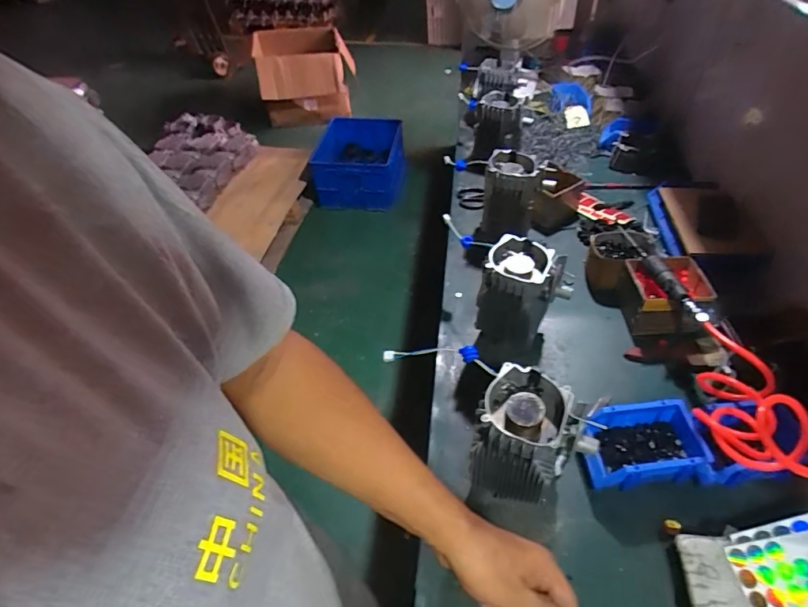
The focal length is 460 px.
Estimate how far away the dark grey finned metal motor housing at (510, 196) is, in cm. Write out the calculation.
Edges: (504, 149), (495, 242)
True span: about 22.9 cm
Apparent span = sqrt((504 - 495)^2 + (242 - 149)^2) = 93 px
Distance from the camera = focal length * true span / apparent span = 460 * 22.9 / 93 = 113.3 cm
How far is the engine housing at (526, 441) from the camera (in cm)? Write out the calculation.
Edges: (532, 367), (532, 503)
True span: about 20.2 cm
Apparent span = 503 - 367 = 136 px
Distance from the camera = focal length * true span / apparent span = 460 * 20.2 / 136 = 68.3 cm
